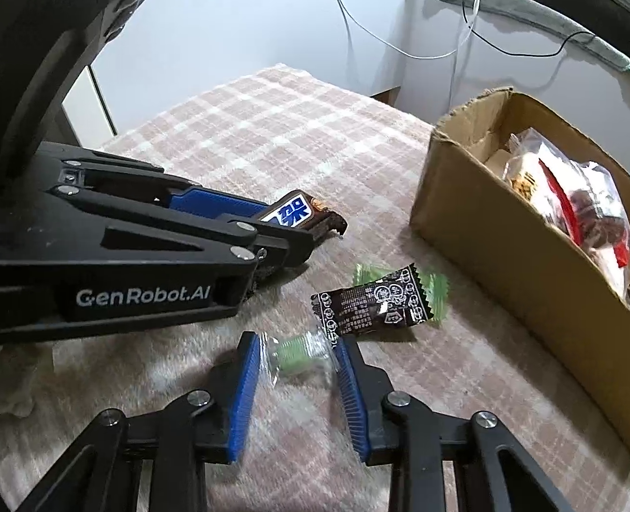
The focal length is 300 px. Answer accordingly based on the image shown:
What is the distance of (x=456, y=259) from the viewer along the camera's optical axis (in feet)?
0.488

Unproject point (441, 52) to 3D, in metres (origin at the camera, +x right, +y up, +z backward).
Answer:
(0.282, 0.444, -0.497)

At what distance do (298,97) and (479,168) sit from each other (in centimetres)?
22.3

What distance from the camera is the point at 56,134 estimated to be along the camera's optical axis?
205mm

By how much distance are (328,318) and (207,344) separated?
0.183ft

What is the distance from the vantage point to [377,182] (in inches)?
7.58

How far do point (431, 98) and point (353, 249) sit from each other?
2.043 ft

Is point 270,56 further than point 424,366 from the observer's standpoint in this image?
Yes

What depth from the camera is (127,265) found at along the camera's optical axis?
1.90 inches

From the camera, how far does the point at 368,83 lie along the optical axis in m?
0.537

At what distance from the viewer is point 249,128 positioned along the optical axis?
23.5 cm

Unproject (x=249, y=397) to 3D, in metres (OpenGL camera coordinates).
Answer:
(-0.021, -0.047, -0.090)

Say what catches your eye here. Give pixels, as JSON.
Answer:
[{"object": "clear-wrapped green candy", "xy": [298, 355]}]

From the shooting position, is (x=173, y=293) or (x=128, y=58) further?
(x=128, y=58)

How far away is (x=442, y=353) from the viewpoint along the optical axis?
0.410ft

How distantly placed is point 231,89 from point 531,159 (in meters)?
0.299

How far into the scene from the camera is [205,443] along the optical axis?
0.059 metres

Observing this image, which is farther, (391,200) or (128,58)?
(128,58)
